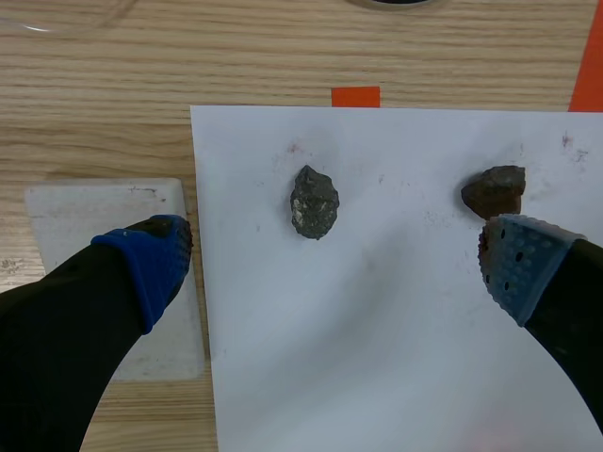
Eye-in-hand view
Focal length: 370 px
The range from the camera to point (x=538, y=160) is 16 cm.
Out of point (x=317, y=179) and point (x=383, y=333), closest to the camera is point (x=317, y=179).
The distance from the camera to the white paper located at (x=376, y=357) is 20 cm.
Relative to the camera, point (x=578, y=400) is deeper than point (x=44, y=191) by 7 cm.
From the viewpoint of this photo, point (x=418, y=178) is 16 cm away.
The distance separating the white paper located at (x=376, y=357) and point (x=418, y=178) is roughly 10 cm.
